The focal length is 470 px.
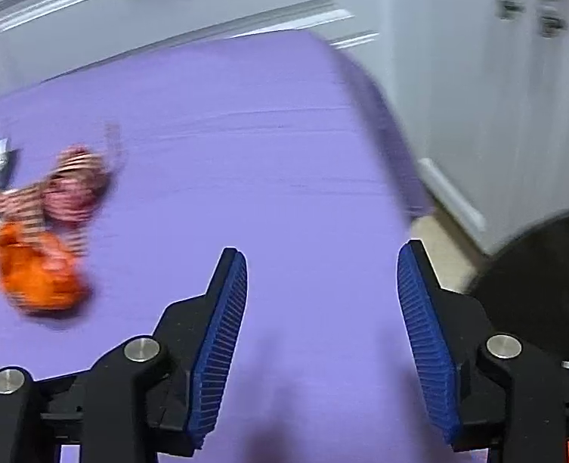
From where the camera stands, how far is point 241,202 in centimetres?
25.0

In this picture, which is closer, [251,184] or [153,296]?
[153,296]

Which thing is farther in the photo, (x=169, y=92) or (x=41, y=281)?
(x=169, y=92)

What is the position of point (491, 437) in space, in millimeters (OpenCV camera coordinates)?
(33, 36, 66)

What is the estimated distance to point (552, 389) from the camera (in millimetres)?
65

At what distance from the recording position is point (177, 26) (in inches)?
28.71

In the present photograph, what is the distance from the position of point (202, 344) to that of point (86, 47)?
771mm

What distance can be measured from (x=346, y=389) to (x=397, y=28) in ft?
2.752

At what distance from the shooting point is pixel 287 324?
0.633 ft

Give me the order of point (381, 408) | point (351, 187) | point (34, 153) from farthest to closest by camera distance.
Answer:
point (34, 153)
point (351, 187)
point (381, 408)

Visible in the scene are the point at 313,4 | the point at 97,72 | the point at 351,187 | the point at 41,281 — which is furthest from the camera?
the point at 313,4

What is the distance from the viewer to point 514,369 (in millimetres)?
71

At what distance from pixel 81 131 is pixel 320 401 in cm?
28.0

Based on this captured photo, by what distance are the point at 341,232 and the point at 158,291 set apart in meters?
0.092

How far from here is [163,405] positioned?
7.3 cm

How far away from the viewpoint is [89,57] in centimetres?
71.6

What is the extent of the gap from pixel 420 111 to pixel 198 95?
2.158 ft

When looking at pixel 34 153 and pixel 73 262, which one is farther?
pixel 34 153

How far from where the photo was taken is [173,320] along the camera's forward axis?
9.4 cm

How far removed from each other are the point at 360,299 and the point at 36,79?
2.494 feet

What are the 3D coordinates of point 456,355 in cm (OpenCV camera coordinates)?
(3.0, 2.3, 7.8)

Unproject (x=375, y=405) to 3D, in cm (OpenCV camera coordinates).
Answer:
(3.2, 6.6, 16.2)

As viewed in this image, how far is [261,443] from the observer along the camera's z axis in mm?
158
